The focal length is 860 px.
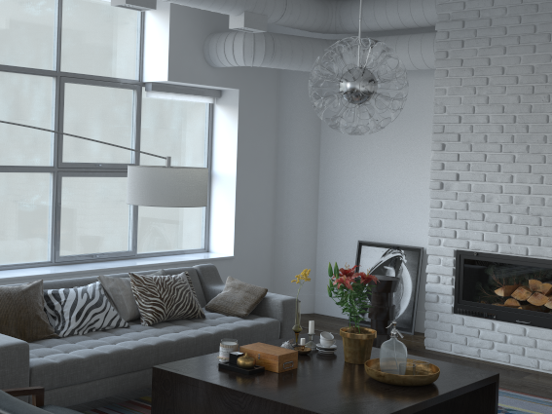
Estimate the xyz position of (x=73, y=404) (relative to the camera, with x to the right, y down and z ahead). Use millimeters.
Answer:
(-1113, 1086, 4720)

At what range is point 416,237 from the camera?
7.96 metres

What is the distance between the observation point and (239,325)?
5.80 m

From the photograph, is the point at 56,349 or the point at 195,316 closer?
the point at 56,349

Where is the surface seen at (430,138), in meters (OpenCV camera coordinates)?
(1.38, -0.61, 7.84)

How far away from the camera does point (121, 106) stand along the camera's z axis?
27885 millimetres

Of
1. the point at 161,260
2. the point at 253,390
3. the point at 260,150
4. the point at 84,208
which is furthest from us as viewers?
the point at 84,208

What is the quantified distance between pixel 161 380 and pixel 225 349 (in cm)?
40

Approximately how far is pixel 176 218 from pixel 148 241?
186 cm

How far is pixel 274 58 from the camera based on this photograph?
7530mm

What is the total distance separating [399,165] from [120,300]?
333 cm

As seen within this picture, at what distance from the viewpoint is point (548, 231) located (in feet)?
21.6

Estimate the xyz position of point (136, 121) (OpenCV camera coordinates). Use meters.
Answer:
(-1.23, -0.75, 7.52)

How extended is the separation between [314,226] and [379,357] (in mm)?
3634

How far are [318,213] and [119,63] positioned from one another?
66.8 ft

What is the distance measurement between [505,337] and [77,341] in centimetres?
341

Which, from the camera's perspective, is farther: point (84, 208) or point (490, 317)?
point (84, 208)

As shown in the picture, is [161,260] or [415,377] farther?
[161,260]

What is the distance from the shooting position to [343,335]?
16.0ft

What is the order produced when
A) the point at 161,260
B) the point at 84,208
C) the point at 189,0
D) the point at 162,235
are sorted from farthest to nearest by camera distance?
the point at 162,235 → the point at 84,208 → the point at 161,260 → the point at 189,0

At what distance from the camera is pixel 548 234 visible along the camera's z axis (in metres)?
6.59

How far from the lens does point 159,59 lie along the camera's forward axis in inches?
291

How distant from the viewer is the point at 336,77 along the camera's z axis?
15.2 feet
